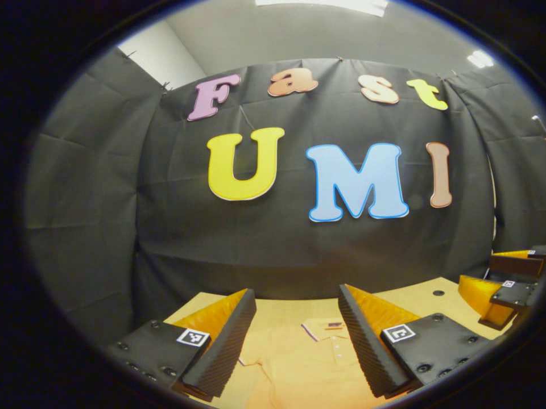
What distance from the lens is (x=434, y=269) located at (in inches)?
20.71

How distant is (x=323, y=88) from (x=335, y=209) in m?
0.674

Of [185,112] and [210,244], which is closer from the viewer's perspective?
[210,244]

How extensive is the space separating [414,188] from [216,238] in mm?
850

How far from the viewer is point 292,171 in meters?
0.692

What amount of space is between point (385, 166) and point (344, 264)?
0.479 m

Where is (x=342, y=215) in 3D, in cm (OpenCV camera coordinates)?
(26.1, 4.7, 64.6)

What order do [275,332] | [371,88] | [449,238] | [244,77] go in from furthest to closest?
1. [244,77]
2. [371,88]
3. [449,238]
4. [275,332]

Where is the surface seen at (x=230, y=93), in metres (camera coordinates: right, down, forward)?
(-0.256, -0.687, 0.804)

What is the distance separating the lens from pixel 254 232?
694 millimetres

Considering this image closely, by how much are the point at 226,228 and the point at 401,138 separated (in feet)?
2.859

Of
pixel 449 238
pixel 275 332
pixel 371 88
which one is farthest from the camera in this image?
pixel 371 88

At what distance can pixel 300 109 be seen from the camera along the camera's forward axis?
2.342ft

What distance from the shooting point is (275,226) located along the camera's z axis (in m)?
0.681

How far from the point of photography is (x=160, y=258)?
29.79 inches

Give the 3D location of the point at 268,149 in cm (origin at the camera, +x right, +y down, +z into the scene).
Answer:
(-2.4, -25.8, 71.7)

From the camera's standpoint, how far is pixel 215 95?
833 mm

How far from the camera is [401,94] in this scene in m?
0.593

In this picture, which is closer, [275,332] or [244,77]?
[275,332]

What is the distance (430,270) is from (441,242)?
0.505 ft

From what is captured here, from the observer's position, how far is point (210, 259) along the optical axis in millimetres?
720

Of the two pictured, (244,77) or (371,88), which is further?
(244,77)

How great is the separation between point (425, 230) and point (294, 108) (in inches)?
33.04
